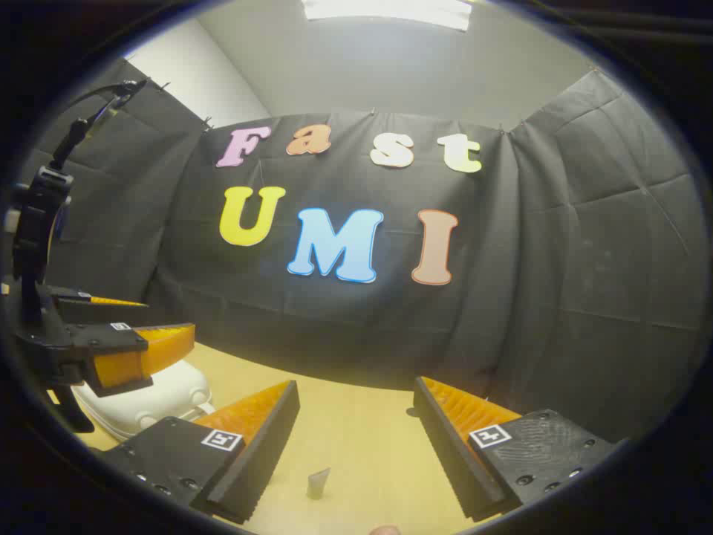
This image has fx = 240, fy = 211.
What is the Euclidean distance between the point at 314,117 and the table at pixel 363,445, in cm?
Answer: 151.3 cm
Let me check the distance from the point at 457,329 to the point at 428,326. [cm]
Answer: 10.8 cm
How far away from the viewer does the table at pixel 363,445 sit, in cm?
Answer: 37.7 cm
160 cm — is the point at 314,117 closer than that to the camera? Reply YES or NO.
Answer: YES
